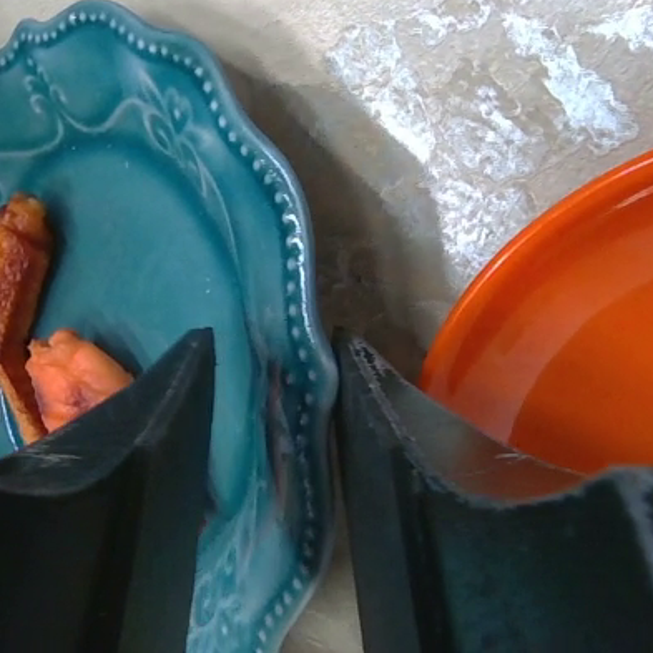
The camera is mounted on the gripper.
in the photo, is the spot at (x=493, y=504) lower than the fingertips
yes
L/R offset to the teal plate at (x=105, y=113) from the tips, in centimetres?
4.6 cm to the left
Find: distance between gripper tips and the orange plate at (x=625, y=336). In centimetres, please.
roughly 7.2 cm
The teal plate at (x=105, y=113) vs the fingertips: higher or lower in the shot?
higher
